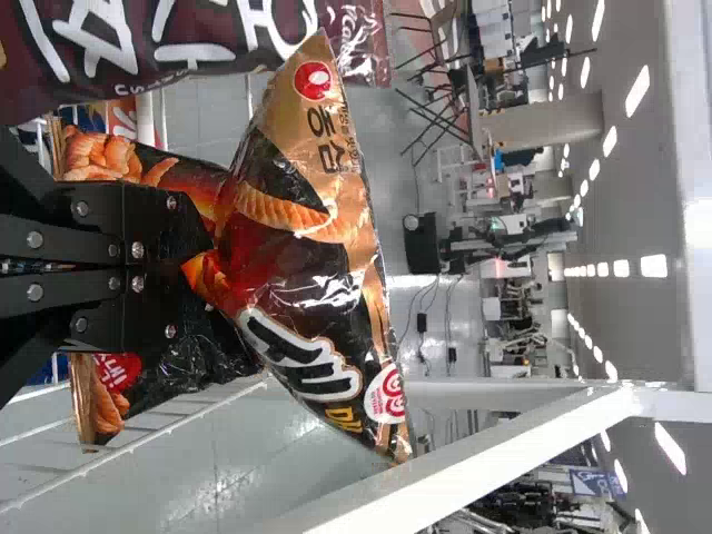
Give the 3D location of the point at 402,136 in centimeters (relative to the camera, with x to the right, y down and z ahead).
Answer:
(44.0, -137.0, 467.3)

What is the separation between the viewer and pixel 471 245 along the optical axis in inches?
174.43

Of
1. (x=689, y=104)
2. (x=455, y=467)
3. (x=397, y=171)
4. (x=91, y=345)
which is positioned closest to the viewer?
(x=91, y=345)

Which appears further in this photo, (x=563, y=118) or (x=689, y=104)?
(x=563, y=118)

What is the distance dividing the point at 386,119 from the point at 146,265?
4.505m

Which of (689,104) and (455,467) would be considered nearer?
(455,467)

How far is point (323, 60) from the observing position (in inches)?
5.89

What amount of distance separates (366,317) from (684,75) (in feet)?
0.661

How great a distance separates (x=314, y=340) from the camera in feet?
0.487

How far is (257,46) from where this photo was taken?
0.250 meters

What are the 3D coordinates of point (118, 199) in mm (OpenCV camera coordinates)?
(-72, -19, 129)

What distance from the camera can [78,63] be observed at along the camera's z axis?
9.17 inches

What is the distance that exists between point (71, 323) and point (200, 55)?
188 mm

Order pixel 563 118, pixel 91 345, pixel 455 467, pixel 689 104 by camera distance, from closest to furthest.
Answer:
pixel 91 345 < pixel 455 467 < pixel 689 104 < pixel 563 118

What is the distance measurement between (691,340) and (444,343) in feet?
18.364

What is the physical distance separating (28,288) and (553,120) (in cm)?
757.7

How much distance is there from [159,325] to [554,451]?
0.163m

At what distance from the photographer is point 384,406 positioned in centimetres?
16.2

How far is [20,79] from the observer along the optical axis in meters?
0.230

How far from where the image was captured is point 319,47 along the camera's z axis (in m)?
0.151

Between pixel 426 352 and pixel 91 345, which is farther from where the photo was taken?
pixel 426 352

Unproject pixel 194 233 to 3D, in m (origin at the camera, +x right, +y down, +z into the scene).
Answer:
(-0.061, -0.012, 0.161)

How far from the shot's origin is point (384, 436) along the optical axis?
0.166 m
